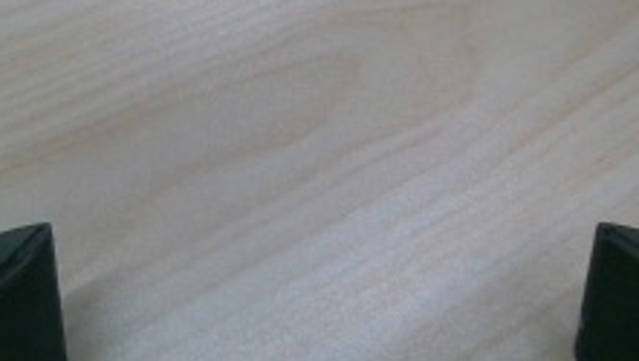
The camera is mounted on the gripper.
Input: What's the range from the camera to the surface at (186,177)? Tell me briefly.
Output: Seen from the camera, the surface at (186,177) lies at a depth of 11.5 centimetres.
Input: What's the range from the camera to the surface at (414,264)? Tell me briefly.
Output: Seen from the camera, the surface at (414,264) lies at a depth of 11.0 centimetres.
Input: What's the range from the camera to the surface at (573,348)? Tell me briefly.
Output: Seen from the camera, the surface at (573,348) lies at a depth of 10.3 centimetres.
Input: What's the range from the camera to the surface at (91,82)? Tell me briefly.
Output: Seen from the camera, the surface at (91,82) lies at a depth of 12.5 centimetres.
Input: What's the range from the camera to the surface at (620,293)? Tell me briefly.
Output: Seen from the camera, the surface at (620,293) lies at a depth of 8.3 centimetres.
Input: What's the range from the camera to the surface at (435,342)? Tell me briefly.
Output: Seen from the camera, the surface at (435,342) lies at a depth of 10.3 centimetres.
